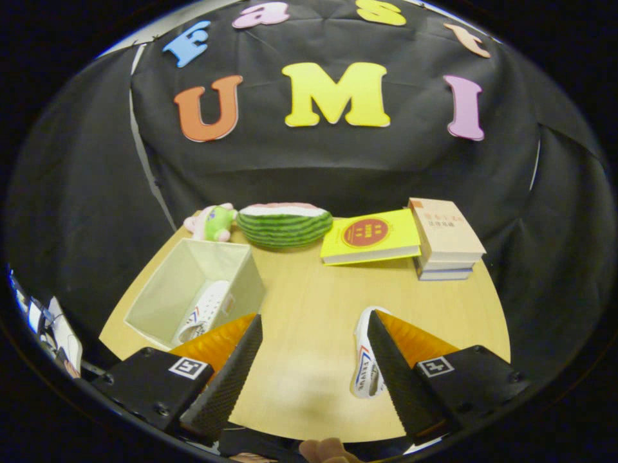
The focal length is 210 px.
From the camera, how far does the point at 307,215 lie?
1.874 ft

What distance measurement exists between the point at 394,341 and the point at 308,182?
2.347ft

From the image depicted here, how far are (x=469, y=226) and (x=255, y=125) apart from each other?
0.80 metres

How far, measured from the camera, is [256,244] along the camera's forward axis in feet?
2.18

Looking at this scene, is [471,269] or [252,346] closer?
[252,346]

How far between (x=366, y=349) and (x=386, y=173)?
0.63 m

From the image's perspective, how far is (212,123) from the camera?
2.100 ft

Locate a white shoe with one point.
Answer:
(365, 359)

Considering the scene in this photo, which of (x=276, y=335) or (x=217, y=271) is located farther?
(x=217, y=271)

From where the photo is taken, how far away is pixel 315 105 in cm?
56.6

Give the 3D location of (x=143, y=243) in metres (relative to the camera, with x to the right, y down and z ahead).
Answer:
(-0.859, 0.066, 0.810)

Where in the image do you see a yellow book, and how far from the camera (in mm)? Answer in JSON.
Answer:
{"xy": [372, 236], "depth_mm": 540}

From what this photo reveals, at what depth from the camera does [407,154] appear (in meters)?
0.61

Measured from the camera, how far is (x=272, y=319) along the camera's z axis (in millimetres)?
427

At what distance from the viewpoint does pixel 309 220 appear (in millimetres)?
570

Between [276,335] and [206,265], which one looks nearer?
[276,335]

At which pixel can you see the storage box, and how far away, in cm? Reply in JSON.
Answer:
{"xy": [167, 282], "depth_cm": 38.1}

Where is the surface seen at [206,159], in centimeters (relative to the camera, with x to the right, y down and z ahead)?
(-42.9, -34.9, 74.4)

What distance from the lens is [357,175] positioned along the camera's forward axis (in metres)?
0.70

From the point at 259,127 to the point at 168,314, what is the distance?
723mm

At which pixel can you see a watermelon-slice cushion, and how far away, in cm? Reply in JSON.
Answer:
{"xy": [284, 224], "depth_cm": 55.1}
